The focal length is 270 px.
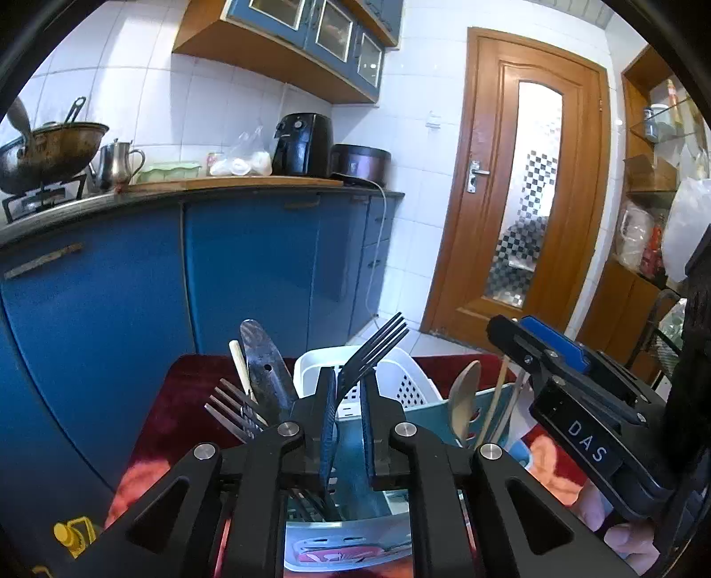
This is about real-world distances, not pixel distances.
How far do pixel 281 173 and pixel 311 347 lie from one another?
2.265ft

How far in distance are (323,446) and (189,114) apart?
111.8 cm

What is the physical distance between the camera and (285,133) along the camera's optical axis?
2.915 ft

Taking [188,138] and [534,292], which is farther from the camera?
[534,292]

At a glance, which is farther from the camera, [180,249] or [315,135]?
[315,135]

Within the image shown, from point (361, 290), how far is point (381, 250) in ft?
0.85

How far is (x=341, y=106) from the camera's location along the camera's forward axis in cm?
136.3

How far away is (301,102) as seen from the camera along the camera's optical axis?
114.8cm

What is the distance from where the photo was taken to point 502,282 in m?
1.34

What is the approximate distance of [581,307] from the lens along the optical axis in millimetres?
1098

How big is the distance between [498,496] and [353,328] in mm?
1389

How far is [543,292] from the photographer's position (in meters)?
1.23

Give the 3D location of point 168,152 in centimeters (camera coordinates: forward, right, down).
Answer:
(69.9, -63.6, -53.2)

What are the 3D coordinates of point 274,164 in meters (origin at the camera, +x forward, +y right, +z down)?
(0.933, -0.289, -0.539)

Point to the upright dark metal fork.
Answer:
(376, 351)

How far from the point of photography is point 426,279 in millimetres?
1532

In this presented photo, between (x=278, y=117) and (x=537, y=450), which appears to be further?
(x=278, y=117)

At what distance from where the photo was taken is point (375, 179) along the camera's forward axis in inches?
48.77
